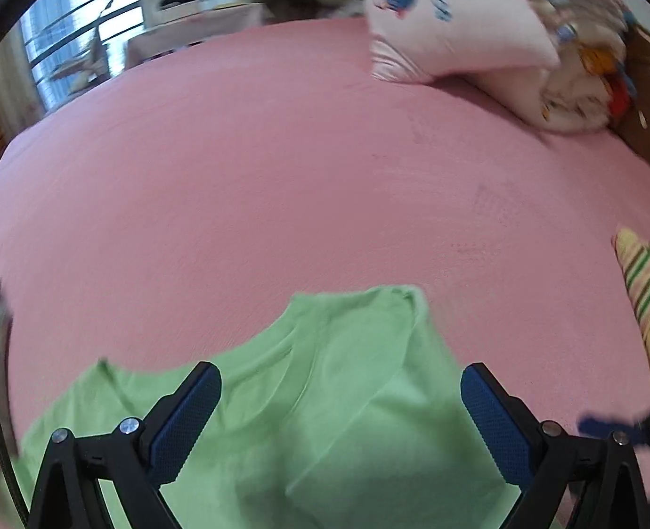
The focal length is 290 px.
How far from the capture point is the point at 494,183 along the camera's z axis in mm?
312

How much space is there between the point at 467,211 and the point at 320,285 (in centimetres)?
17.7

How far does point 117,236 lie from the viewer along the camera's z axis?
0.790ft

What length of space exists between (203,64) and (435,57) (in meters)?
0.54

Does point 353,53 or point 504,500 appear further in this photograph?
point 353,53

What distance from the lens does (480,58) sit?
38.2 centimetres

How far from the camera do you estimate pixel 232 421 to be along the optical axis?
15.8 cm

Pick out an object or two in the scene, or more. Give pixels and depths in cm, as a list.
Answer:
- green T-shirt (339,412): 16.5 cm
- pink bed (292,176): 29.0 cm

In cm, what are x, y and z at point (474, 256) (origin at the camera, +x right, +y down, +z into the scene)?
(13.6, -0.9, 24.1)

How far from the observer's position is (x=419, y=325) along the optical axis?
201 millimetres

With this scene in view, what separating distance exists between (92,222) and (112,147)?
0.590ft

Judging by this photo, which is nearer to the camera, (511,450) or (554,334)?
(511,450)

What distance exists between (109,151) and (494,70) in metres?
0.74

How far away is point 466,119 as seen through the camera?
413 millimetres

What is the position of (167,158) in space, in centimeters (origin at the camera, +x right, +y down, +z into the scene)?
(-20.1, -13.7, 31.4)

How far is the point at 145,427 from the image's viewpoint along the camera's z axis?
0.212 feet

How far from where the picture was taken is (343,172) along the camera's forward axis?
0.30m

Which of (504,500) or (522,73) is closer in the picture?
(504,500)
